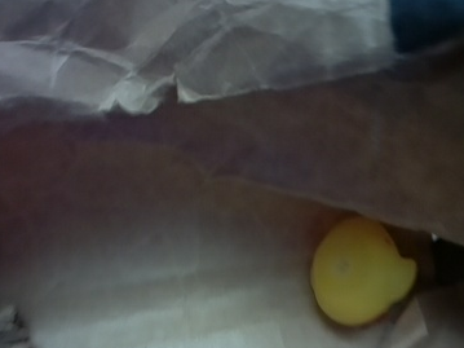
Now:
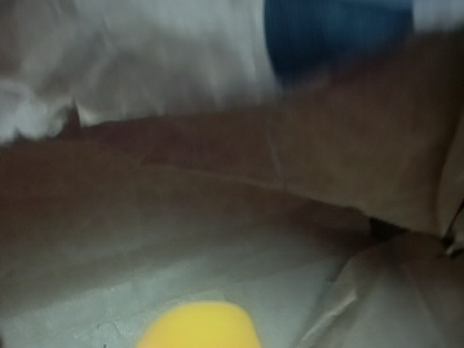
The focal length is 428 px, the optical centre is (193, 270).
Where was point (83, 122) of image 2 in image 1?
[180, 99]
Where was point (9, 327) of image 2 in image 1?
[50, 342]
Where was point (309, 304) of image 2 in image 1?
[370, 346]
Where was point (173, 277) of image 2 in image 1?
[228, 306]
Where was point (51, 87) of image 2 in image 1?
[154, 64]
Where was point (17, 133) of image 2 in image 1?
[115, 105]
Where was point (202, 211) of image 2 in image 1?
[262, 241]
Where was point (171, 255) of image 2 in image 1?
[226, 283]
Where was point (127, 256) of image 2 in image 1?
[181, 280]
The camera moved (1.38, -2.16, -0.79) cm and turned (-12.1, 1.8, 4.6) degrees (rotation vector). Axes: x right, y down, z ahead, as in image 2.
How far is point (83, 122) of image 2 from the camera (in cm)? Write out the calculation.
Match in image 1: (180, 99)
Lens distortion: small
With the camera's turn undone = (180, 99) rotated by (12.1, -1.8, -4.6) degrees = (145, -15)
Shift in y = -15 - 122 = -137 px
Pixels from centre = -15 - 270 = -285 px
Depth = (focal length * move down - pixels from centre * move ahead) / shift = (428 * (-2.16) - (-285) * (-0.79)) / (-137) = (-924.48 - 225.15) / (-137) = -1149.63 / (-137) = 8.4 cm
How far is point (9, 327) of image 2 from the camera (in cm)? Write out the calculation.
Match in image 1: (50, 342)
Lens distortion: small
With the camera's turn undone = (50, 342) rotated by (12.1, -1.8, -4.6) degrees = (40, 263)
Shift in y = 263 - 327 = -64 px
Pixels from centre = 263 - 270 = -7 px
Depth = (focal length * move down - pixels from centre * move ahead) / shift = (428 * (-2.16) - (-7) * (-0.79)) / (-64) = (-924.48 - 5.53) / (-64) = -930.01 / (-64) = 14.5 cm
